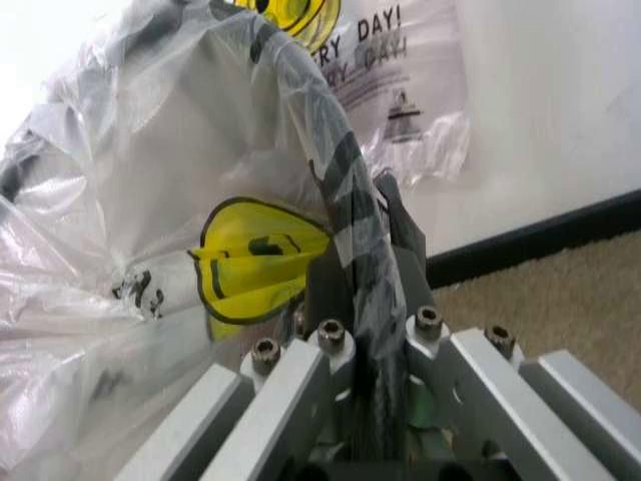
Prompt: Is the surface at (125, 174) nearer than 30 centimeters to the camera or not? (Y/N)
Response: Y

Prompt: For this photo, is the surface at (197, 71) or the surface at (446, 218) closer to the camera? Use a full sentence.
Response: The nearer to the camera, of the surface at (197, 71) and the surface at (446, 218), is the surface at (197, 71).

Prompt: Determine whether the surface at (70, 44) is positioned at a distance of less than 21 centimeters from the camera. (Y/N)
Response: N

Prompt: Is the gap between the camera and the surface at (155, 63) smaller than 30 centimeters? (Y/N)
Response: Y

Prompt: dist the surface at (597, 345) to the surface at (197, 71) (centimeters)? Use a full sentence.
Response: The direct distance between the surface at (597, 345) and the surface at (197, 71) works out to 47.6 centimeters.

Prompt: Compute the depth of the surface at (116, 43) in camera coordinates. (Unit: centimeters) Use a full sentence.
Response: The estimated depth of the surface at (116, 43) from the camera is 13.6 centimeters.

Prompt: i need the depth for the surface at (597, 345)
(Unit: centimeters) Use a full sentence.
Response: The distance from the camera to the surface at (597, 345) is 38.0 centimeters.

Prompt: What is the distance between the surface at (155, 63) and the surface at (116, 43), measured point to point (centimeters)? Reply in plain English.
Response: Straight-line distance, the surface at (155, 63) to the surface at (116, 43): 1.9 centimeters.

